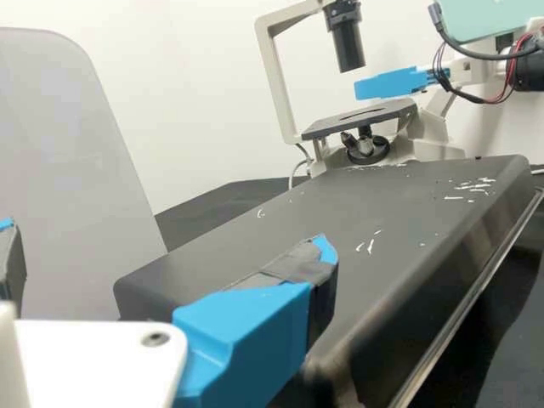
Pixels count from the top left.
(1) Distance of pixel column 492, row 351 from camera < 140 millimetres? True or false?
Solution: false
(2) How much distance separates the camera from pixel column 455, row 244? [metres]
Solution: Approximately 0.274 metres.
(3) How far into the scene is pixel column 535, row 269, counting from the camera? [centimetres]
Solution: That's 37.2 centimetres.
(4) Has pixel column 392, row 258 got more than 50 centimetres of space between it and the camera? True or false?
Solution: false
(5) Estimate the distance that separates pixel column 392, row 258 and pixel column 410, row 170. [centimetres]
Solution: roughly 22.1 centimetres
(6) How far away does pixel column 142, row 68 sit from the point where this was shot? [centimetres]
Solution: Approximately 118.4 centimetres.
